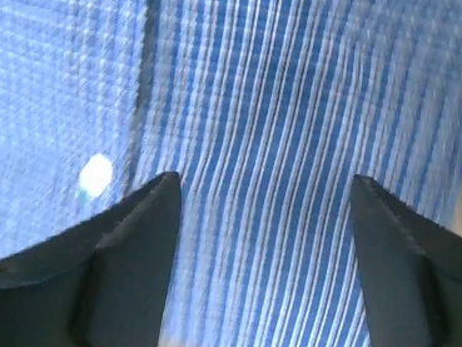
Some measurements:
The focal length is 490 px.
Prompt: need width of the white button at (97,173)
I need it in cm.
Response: around 1.2 cm

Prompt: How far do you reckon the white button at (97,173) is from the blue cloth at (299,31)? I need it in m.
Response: around 0.095 m

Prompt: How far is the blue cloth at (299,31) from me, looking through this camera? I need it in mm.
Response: around 167 mm

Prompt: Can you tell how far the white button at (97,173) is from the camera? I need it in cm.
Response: around 19.0 cm

